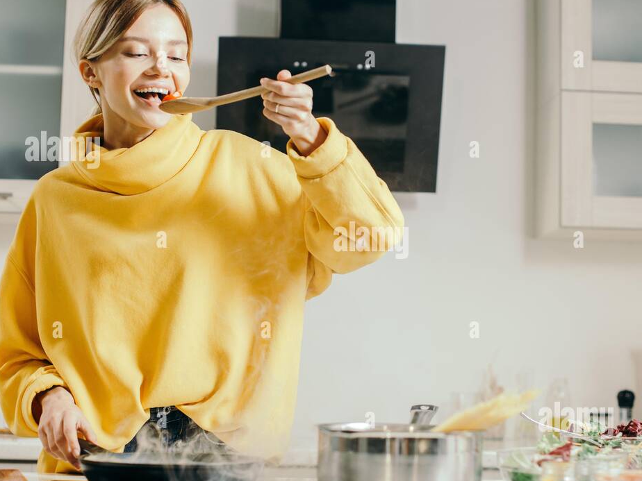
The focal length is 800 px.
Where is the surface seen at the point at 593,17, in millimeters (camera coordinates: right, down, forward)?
(872, -716, 2550)

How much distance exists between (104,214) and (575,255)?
1.92 metres

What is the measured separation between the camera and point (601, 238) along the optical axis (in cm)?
266

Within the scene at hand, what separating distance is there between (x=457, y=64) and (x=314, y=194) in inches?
75.0

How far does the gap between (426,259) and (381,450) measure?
78.8 inches

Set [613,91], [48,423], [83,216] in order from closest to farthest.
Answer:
[48,423], [83,216], [613,91]

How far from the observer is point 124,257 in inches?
48.3

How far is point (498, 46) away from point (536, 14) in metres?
0.18

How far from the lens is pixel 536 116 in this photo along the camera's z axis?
2761 millimetres

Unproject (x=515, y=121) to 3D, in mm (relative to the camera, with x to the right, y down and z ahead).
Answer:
(676, -414, 2777)

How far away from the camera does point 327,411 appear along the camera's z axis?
2.62 meters

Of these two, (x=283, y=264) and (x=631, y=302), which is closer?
(x=283, y=264)

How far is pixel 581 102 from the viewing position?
2493mm

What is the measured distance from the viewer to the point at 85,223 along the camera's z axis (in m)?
1.26

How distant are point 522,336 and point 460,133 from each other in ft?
2.40

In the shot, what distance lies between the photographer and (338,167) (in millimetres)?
1016

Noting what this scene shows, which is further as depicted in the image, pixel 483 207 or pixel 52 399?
pixel 483 207

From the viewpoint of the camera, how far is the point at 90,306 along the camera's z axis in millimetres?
1213

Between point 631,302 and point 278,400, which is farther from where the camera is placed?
point 631,302

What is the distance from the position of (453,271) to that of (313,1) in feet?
3.27

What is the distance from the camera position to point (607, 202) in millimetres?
2448

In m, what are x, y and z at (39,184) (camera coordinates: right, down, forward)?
(-0.45, -0.09, 1.33)

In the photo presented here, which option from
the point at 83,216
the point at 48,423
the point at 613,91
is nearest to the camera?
the point at 48,423
